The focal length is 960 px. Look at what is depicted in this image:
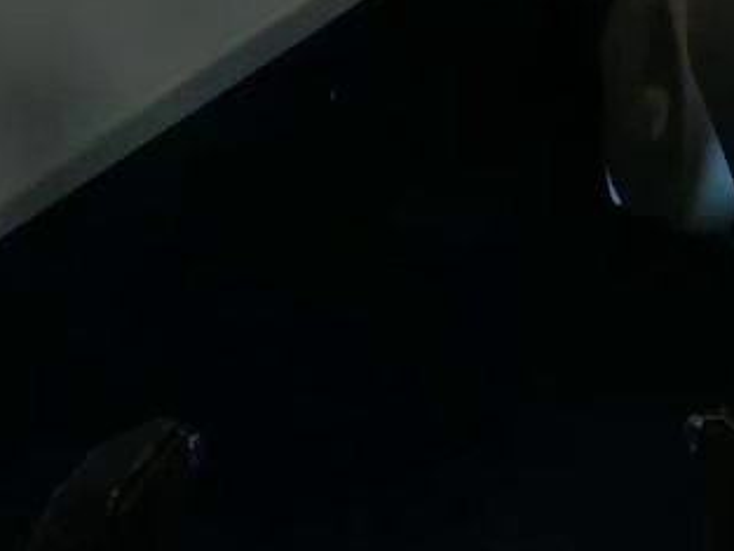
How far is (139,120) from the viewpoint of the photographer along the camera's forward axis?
0.572m

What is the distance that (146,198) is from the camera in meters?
0.579

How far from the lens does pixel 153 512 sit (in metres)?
0.091

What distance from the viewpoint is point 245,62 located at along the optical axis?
56.7cm

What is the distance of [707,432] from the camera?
10.1 cm

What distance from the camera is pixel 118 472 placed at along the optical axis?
0.296ft

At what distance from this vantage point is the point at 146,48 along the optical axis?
566 mm

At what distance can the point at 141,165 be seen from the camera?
576mm
